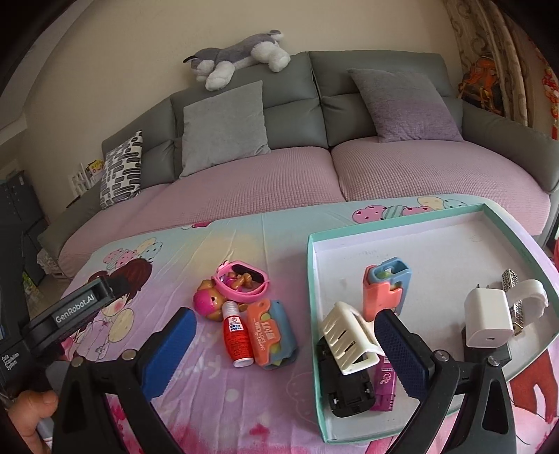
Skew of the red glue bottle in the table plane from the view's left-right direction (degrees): 76
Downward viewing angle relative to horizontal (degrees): 33
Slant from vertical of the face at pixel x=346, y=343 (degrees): 41
